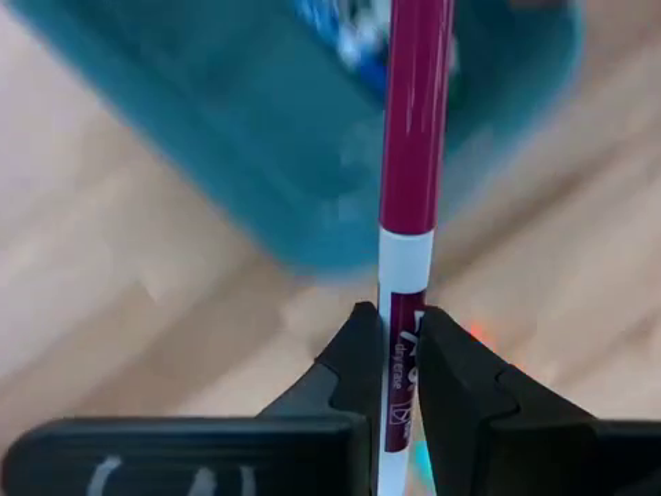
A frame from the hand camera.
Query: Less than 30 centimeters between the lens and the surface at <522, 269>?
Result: Yes.
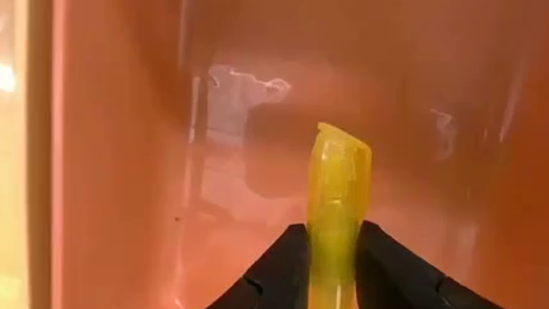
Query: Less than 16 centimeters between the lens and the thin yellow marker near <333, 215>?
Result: Yes.
